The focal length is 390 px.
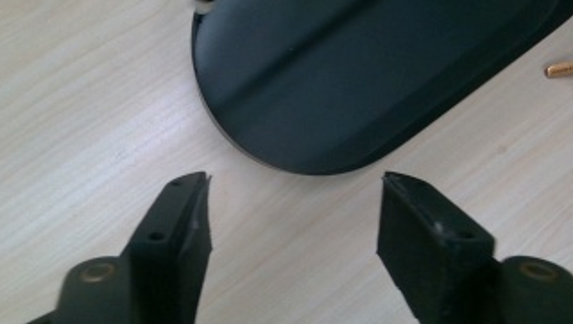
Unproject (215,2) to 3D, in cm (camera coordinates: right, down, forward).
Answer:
(-4.6, -10.3, 25.0)

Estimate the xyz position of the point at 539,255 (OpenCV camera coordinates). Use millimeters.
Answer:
(180, 67, 288)

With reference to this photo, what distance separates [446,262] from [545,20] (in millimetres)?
295

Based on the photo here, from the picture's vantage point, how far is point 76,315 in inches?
2.14

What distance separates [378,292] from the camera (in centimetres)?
26.4

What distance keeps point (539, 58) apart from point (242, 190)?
9.20 inches

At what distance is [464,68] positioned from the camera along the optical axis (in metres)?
0.281

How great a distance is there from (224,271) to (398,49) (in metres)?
0.189

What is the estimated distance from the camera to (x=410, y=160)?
0.272 metres

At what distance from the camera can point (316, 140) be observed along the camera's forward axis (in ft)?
0.854

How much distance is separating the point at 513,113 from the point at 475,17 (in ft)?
0.240

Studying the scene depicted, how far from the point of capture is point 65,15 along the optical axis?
23.4 cm

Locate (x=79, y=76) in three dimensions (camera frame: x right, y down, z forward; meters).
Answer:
(-0.130, -0.054, 0.234)

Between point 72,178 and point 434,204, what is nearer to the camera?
point 434,204

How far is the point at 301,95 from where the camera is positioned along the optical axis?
260mm

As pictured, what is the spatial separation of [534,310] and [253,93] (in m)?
0.213

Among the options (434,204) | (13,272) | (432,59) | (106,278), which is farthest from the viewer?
(432,59)

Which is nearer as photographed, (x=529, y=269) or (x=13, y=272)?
(x=529, y=269)

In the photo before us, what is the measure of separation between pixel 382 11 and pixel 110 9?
17.9cm

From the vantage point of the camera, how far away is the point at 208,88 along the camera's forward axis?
248mm

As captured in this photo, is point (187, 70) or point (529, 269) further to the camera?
point (187, 70)

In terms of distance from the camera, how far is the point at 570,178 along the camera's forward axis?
0.967 feet

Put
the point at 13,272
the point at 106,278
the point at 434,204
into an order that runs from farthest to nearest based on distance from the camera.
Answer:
the point at 13,272
the point at 434,204
the point at 106,278
